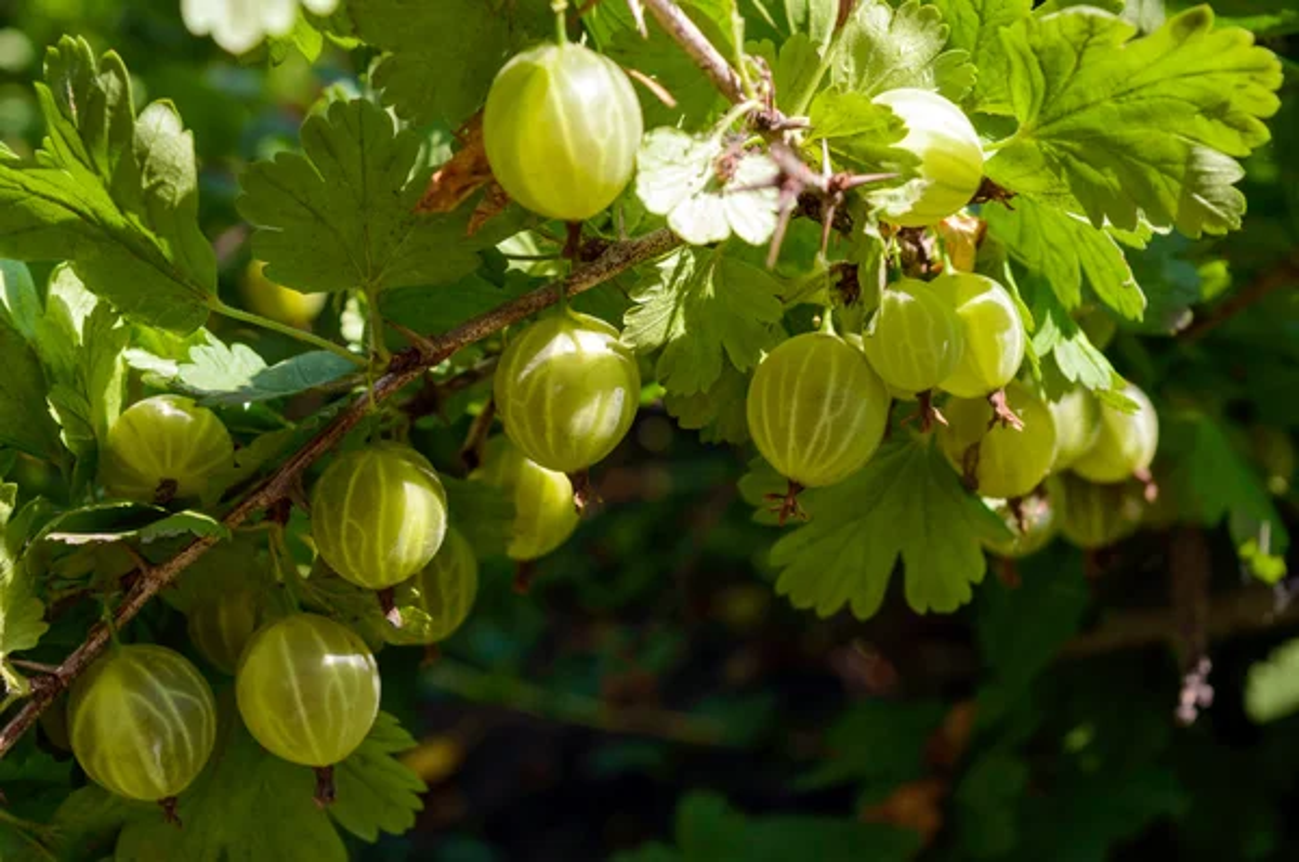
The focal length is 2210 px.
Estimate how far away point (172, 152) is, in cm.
26.3
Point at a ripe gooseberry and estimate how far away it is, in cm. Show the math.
Position in the image: (561, 131)
Opposite edges: (550, 46), (574, 219)
Span in the image = √((574 − 550)² + (219 − 46)²) = 175 px
True span ≈ 1.9 cm
Depth = focal length × true span ÷ span in the image = 2210 × 1.9 ÷ 175 = 24.0 cm
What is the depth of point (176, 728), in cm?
26.4
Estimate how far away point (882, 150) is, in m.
0.244
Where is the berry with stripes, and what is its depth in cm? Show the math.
Position in the image: (817, 412)
Opposite edges: (795, 512), (823, 332)
Span in the image = √((823 − 795)² + (512 − 332)²) = 182 px
True span ≈ 2.1 cm
Depth = focal length × true span ÷ span in the image = 2210 × 2.1 ÷ 182 = 25.5 cm
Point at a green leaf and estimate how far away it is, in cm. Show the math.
Position in the image: (351, 209)
Opposite edges: (250, 170), (477, 260)
Span in the image = √((477 − 250)² + (260 − 170)²) = 244 px
True span ≈ 2.9 cm
Depth = focal length × true span ÷ span in the image = 2210 × 2.9 ÷ 244 = 26.3 cm
